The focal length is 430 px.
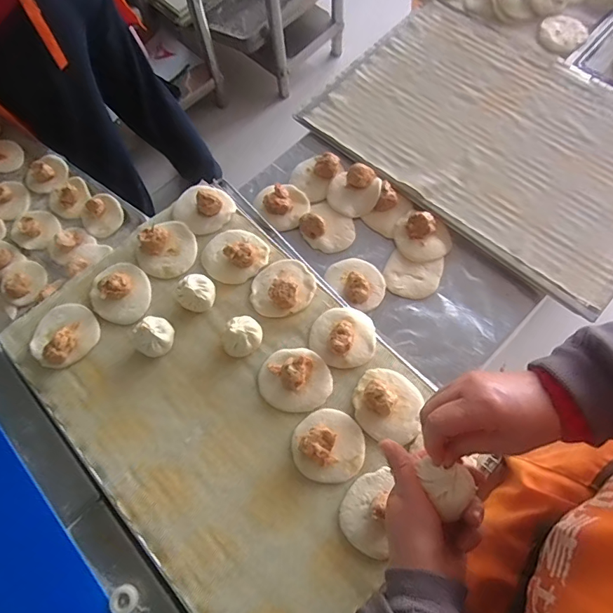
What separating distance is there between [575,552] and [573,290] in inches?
18.82

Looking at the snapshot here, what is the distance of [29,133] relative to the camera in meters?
0.972

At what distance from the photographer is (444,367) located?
63.0 centimetres

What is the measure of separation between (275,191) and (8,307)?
0.564 m

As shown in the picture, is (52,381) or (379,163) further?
(379,163)

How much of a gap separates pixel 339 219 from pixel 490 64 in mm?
453

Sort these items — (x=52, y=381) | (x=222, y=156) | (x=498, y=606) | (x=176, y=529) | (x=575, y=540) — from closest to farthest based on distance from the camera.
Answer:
(x=575, y=540), (x=498, y=606), (x=176, y=529), (x=52, y=381), (x=222, y=156)

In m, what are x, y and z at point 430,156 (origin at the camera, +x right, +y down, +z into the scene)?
(0.217, -0.263, 0.758)

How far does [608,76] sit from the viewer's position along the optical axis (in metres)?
0.799

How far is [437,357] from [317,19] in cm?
173.1

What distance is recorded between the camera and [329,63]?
6.387ft

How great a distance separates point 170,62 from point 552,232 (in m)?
1.684

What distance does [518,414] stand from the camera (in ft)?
1.113

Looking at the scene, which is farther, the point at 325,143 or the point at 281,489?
the point at 325,143

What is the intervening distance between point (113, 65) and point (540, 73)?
0.984 m

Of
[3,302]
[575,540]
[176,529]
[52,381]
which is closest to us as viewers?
[575,540]

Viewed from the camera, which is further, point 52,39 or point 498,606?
point 52,39

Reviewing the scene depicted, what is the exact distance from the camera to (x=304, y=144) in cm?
79.0

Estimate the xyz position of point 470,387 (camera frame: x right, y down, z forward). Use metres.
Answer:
(0.136, 0.067, 0.359)

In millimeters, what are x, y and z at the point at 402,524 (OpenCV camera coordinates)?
(79, 180, 356)

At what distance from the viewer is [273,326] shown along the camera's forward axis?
0.623 m

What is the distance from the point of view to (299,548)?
1.713 ft

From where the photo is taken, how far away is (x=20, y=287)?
83.0cm
